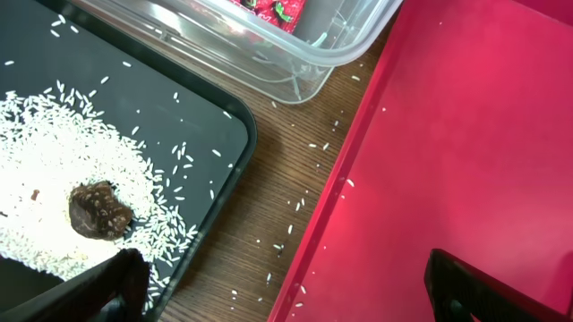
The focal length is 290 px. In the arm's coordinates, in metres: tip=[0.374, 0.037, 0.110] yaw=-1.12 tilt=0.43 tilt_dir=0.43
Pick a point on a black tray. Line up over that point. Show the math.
Black tray: at (134, 80)
Going straight down, the gripper lands at: (283, 203)
Offset right in the image ≈ -0.108 m
Offset up in the image ≈ 0.088 m
Image right, in the arm's axes = (cos(yaw), sin(yaw)) = (cos(-1.12), sin(-1.12)) = (0.436, -0.900)
Image up, in the arm's axes = (-sin(yaw), cos(yaw)) = (0.900, 0.436)
Move = offset right × image right + offset up × image up = -0.108 × (0.436, -0.900) + 0.088 × (0.900, 0.436) = (0.032, 0.136) m
Target = tip + move = (0.374, 0.037) + (0.032, 0.136) = (0.406, 0.173) m
Length of the move = √(0.032² + 0.136²) = 0.140 m
Lined up to begin with (within 0.02 m)? 0.140 ≥ 0.02, so no
